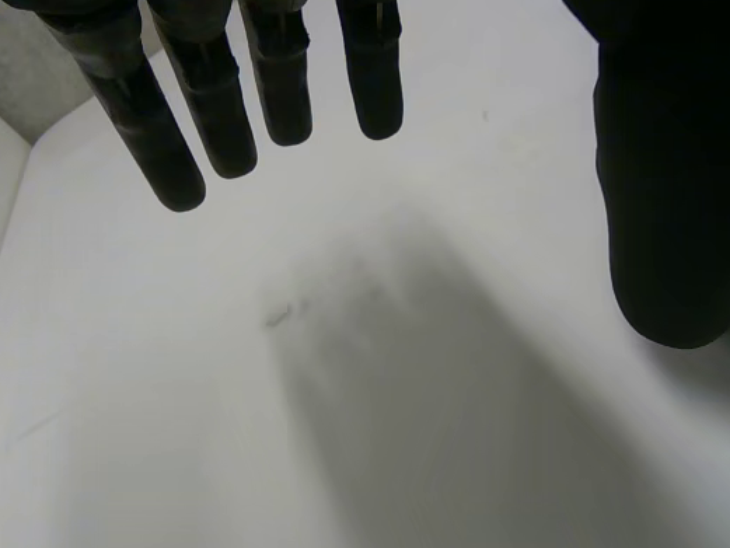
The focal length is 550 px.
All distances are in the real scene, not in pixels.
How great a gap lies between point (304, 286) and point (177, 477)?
0.108 m

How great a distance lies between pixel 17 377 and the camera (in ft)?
1.193

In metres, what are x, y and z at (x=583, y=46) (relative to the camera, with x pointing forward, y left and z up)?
(0.309, -0.123, 0.128)

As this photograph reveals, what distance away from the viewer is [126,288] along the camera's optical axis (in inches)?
14.54

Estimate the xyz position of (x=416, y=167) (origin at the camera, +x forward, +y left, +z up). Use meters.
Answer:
(0.309, -0.029, 0.059)

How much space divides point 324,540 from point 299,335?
9.6cm

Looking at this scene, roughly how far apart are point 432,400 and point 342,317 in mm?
67

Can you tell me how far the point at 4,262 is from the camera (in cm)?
50.1

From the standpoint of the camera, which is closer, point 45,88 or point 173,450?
point 173,450

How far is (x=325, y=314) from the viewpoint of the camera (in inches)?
10.47

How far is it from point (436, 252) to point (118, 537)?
0.190m

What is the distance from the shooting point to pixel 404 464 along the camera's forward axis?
0.201 m

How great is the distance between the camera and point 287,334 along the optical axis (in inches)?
10.53

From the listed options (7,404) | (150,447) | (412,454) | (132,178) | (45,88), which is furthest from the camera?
(45,88)

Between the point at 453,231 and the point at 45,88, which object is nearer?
the point at 453,231

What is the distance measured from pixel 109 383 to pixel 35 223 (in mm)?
298

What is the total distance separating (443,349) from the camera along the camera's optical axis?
22.4 centimetres

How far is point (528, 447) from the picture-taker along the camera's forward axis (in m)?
0.186

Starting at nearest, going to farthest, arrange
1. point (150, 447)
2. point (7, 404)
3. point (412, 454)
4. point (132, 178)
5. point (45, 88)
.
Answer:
point (412, 454) < point (150, 447) < point (7, 404) < point (132, 178) < point (45, 88)

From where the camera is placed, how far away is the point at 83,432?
0.967 ft

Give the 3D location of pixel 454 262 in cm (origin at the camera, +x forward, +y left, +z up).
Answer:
(25.0, -4.1, 0.5)

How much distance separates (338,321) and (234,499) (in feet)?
0.292
